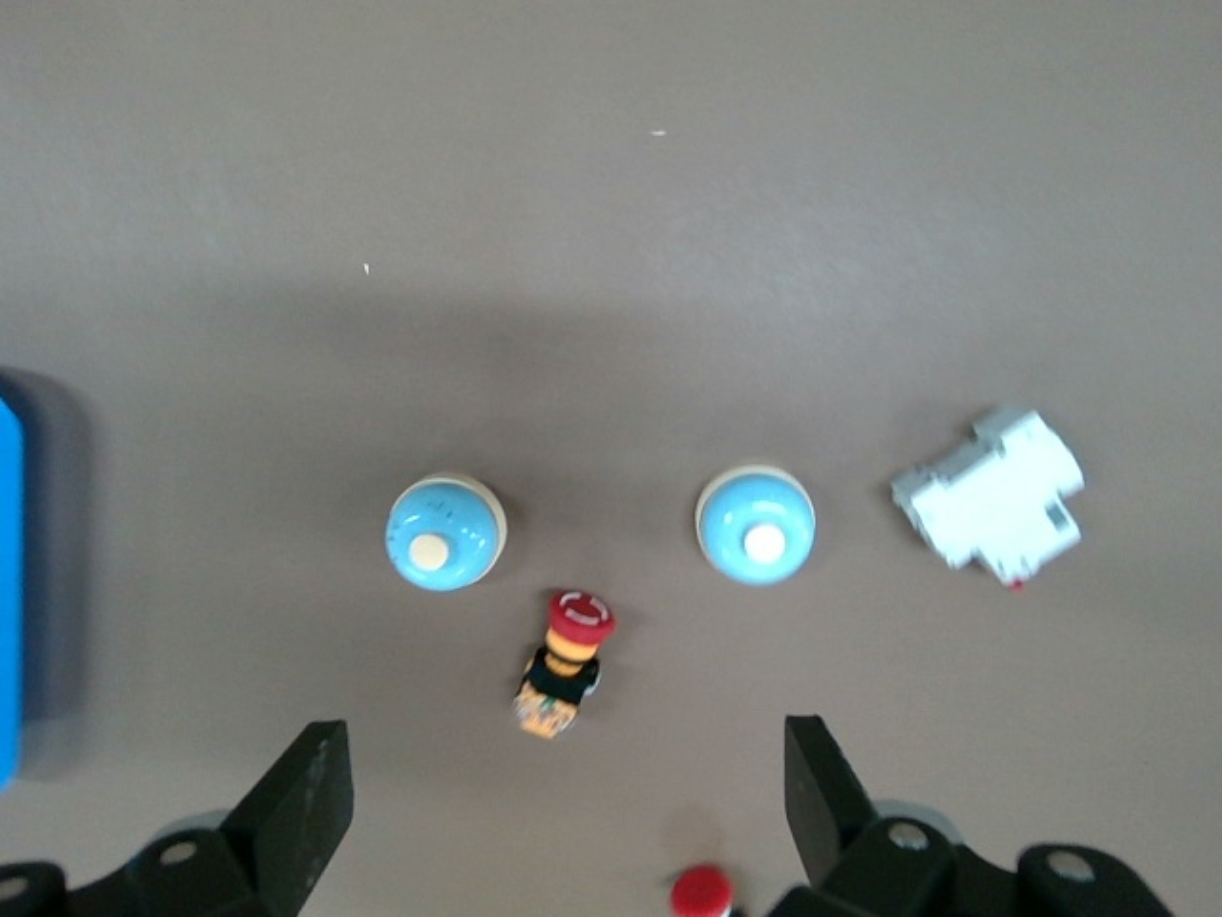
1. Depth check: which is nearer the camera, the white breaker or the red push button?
the white breaker
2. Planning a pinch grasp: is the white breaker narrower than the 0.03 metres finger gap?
no
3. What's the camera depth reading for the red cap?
0.399 metres
